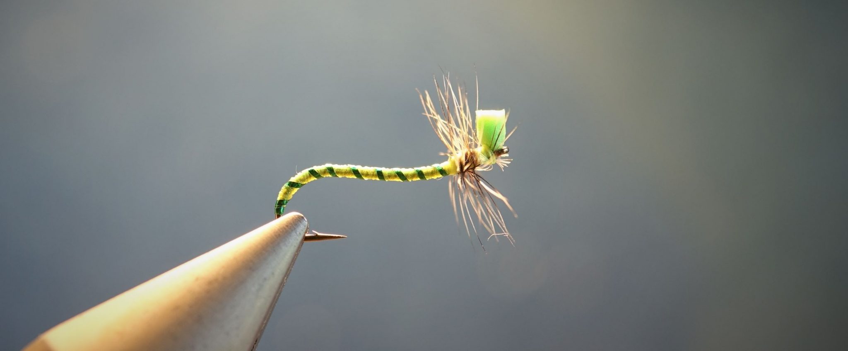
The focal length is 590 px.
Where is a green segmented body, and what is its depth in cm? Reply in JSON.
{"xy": [360, 174], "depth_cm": 3.6}
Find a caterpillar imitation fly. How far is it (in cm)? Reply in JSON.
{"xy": [456, 165], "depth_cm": 3.6}
